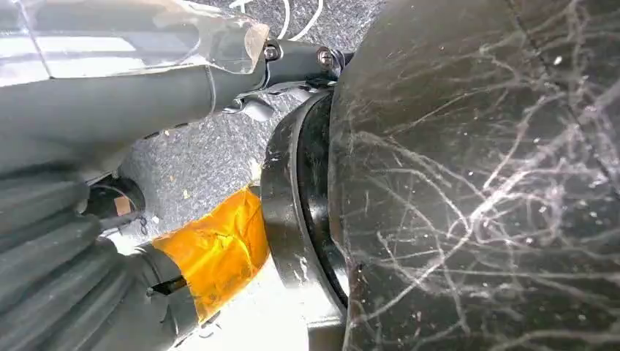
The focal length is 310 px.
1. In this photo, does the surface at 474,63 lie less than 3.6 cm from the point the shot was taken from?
No.
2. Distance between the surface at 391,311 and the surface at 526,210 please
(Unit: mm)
22 mm.
